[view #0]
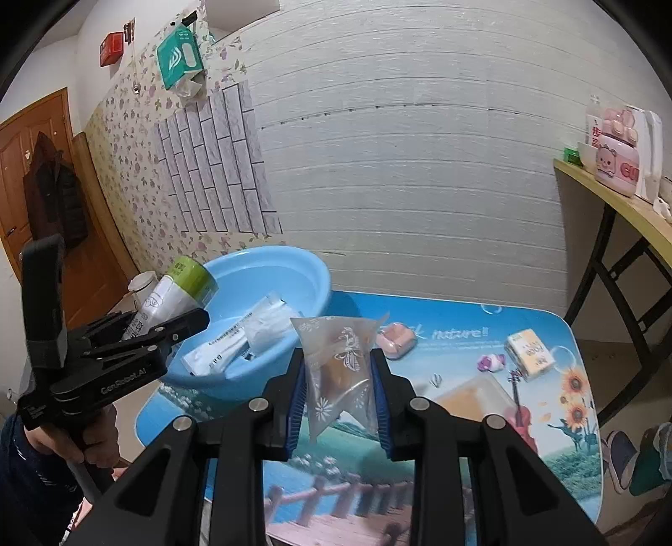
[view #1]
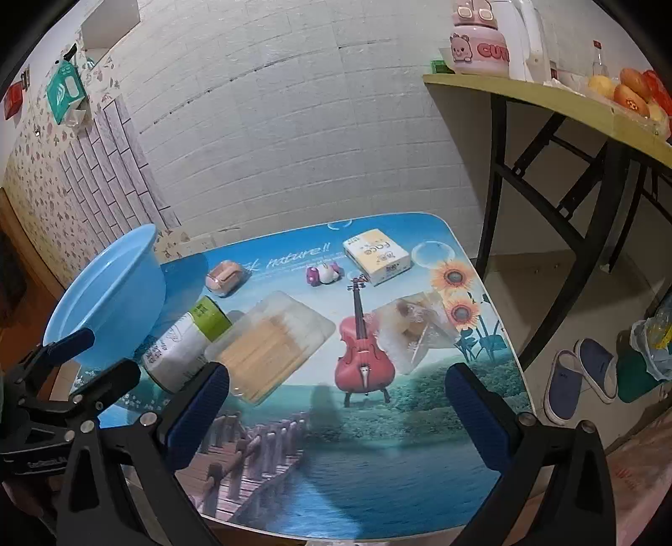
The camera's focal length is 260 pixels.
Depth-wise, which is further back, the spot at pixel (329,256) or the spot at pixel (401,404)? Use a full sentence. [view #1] Of the spot at pixel (329,256) and the spot at pixel (401,404), the one sitting further away is the spot at pixel (329,256).
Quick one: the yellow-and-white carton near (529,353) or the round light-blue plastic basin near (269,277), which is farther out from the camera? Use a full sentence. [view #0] When the round light-blue plastic basin near (269,277) and the yellow-and-white carton near (529,353) are compared by camera distance, the farther is the round light-blue plastic basin.
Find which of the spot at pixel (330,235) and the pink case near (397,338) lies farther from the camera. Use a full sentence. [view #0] Between the pink case near (397,338) and the spot at pixel (330,235), the one that lies farther from the camera is the spot at pixel (330,235).
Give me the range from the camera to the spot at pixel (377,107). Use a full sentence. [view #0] Along the camera's viewing axis, the spot at pixel (377,107) is 56.1 cm out.
